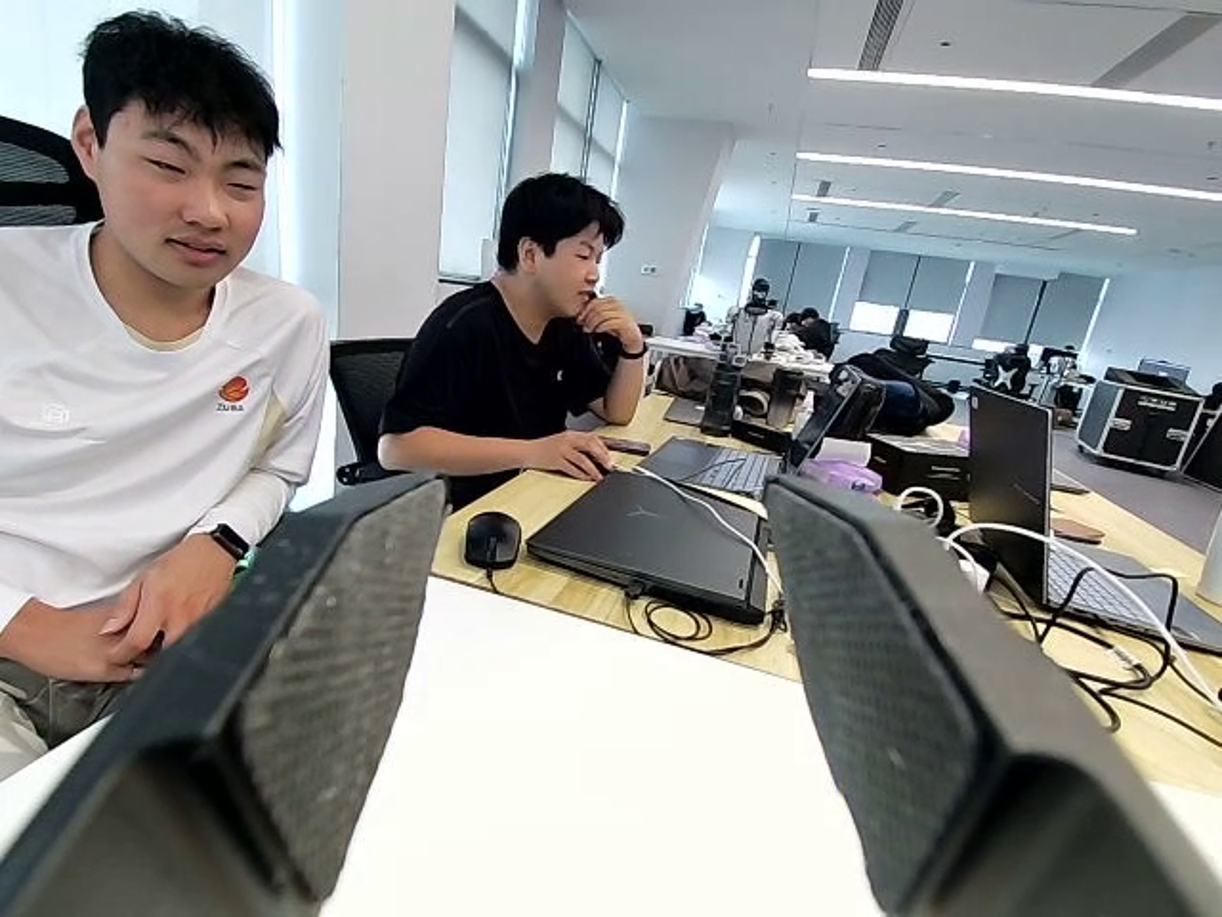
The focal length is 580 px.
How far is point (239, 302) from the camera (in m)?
0.693
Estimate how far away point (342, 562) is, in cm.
6.6
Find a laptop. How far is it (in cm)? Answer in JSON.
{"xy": [684, 574], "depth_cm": 64.7}
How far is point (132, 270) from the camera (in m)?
0.585
